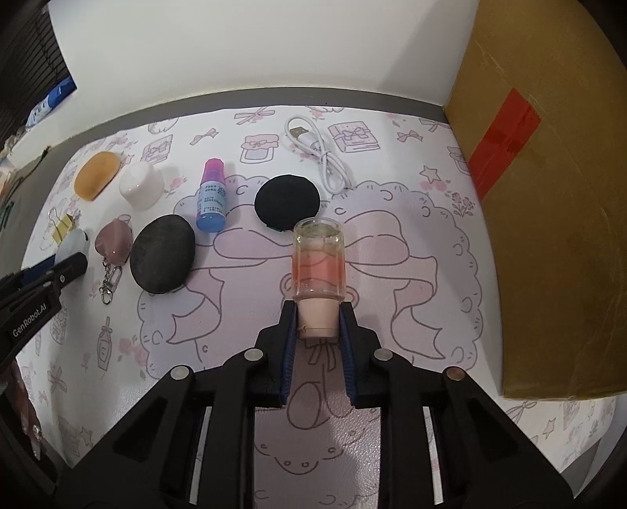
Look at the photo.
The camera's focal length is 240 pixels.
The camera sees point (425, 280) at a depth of 12.7 centimeters.
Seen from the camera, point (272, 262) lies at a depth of 13.2 centimeters.
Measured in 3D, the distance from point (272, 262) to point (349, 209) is 5.7 centimeters.
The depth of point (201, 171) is 16.4 centimeters.
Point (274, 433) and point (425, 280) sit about 11.5 centimeters from each other.
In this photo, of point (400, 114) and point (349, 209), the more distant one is point (400, 114).
